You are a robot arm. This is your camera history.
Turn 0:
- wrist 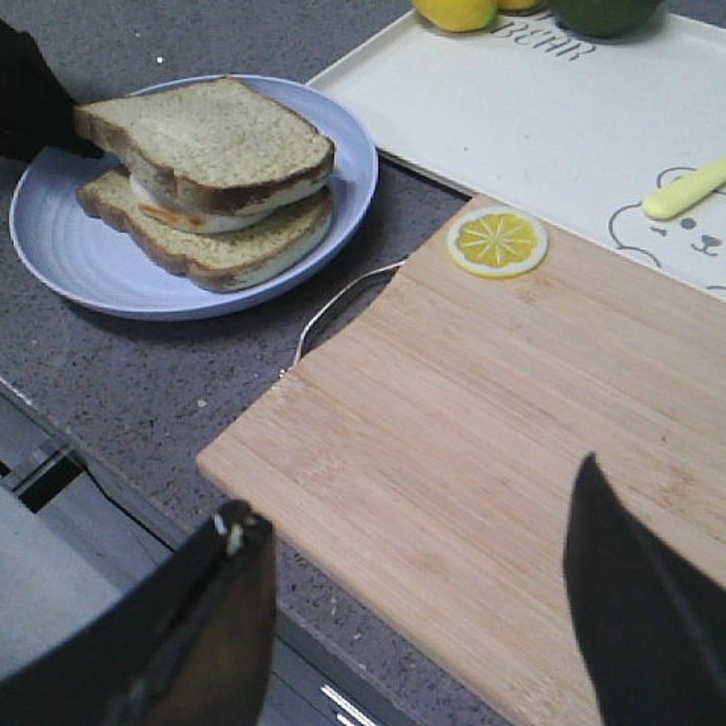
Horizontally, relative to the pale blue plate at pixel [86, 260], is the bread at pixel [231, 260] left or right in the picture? right
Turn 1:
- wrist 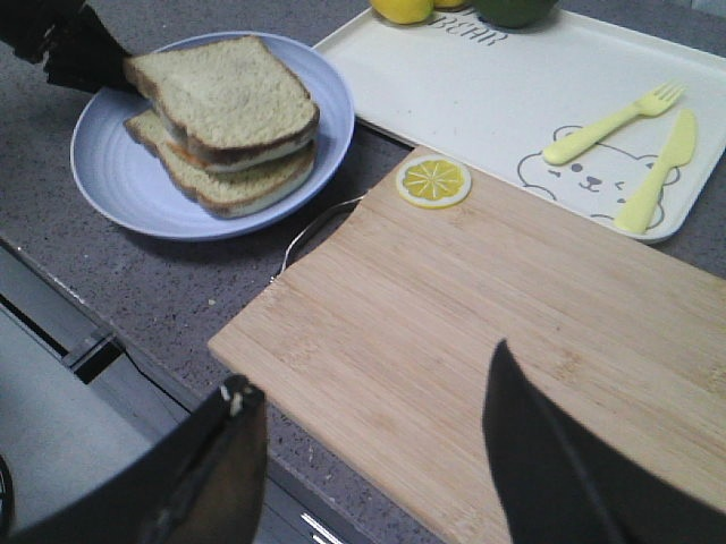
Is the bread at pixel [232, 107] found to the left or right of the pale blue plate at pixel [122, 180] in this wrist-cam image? right
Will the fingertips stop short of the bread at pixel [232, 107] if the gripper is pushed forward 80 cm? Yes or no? No.
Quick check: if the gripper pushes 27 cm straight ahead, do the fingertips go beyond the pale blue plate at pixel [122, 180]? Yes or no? No.
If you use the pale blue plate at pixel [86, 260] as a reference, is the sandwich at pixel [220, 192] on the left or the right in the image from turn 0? right
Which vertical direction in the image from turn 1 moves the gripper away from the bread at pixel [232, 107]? down
